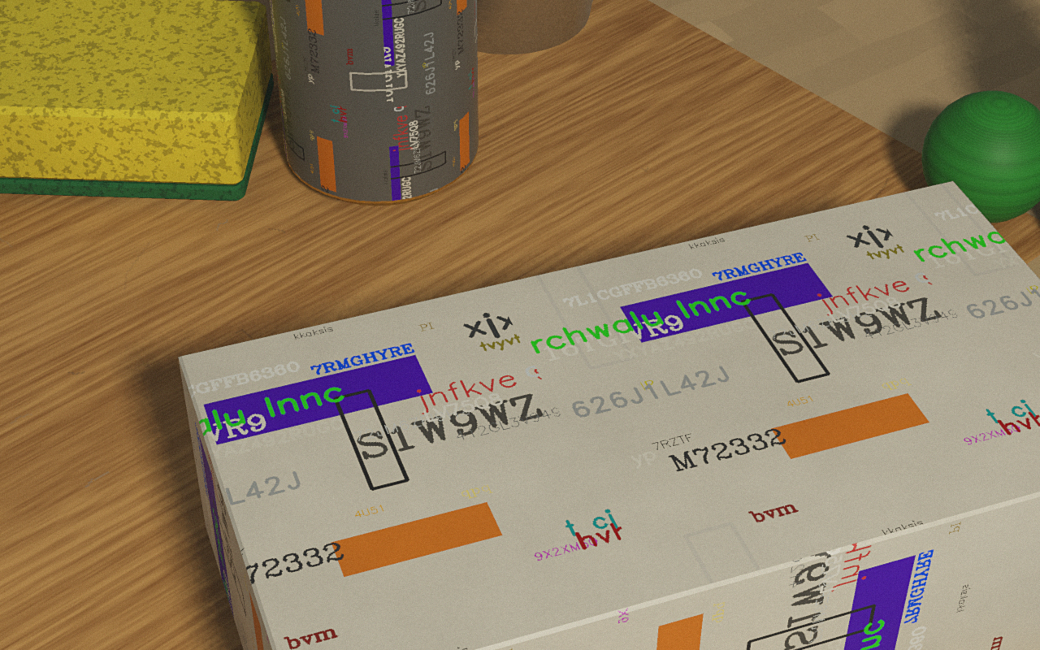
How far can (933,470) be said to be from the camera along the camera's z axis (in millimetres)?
428

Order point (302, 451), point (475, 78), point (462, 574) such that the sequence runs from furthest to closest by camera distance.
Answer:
point (475, 78) → point (302, 451) → point (462, 574)

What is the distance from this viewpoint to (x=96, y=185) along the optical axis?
1.989ft

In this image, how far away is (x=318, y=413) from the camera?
441mm

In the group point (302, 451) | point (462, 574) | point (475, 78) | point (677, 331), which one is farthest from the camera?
point (475, 78)

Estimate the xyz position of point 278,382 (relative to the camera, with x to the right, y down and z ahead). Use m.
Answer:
(-0.059, 0.014, 0.450)

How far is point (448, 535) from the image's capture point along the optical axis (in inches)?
16.23

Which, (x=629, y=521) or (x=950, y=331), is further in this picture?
(x=950, y=331)

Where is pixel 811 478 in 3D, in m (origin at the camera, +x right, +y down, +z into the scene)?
(0.068, 0.036, 0.426)

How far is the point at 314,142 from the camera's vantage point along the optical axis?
1.946 feet

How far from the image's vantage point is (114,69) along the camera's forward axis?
60.5cm

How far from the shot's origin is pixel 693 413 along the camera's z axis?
44.2cm

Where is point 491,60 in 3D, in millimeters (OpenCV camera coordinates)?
(-11, -97, 673)

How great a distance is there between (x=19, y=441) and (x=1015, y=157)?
314 millimetres

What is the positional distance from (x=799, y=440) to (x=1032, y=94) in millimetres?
276

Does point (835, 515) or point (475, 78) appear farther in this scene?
point (475, 78)

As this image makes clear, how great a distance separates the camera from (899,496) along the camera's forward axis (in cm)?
42.2

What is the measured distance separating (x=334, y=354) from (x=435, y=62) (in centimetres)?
14.8

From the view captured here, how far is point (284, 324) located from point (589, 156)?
0.130m

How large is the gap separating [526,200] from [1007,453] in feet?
0.730

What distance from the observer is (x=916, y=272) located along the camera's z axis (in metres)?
0.482

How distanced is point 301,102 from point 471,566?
0.227m
